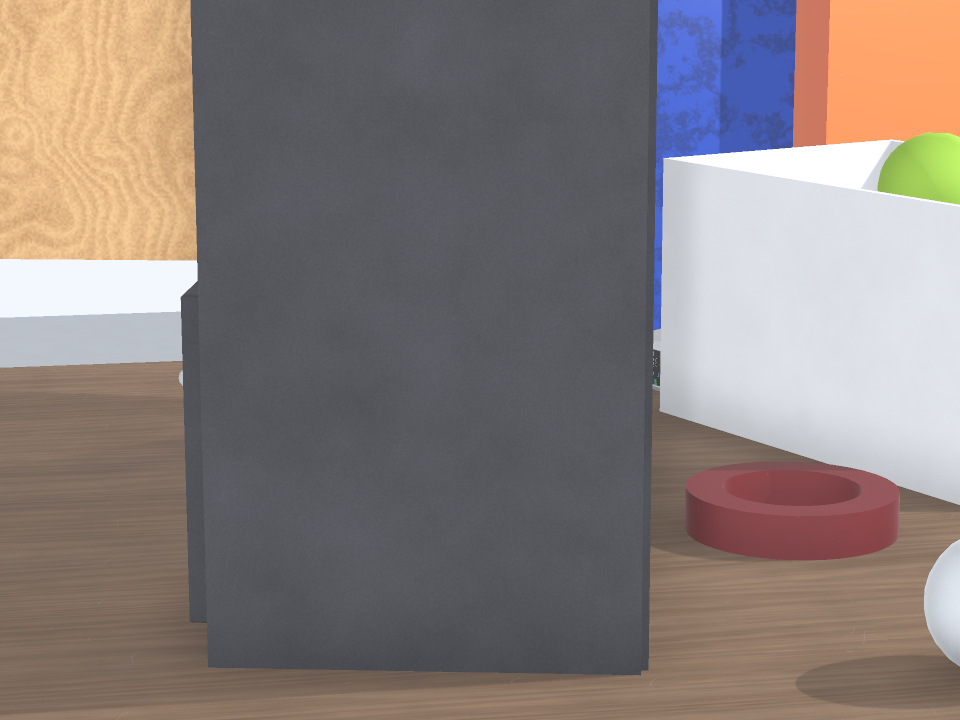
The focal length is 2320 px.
Out of pixel (270,382) and pixel (826,139), the one further from the camera is pixel (826,139).
From where the picture was taken, pixel (813,167) is about 158 cm away.
The distance from the camera to pixel (692,478) is 128 cm.
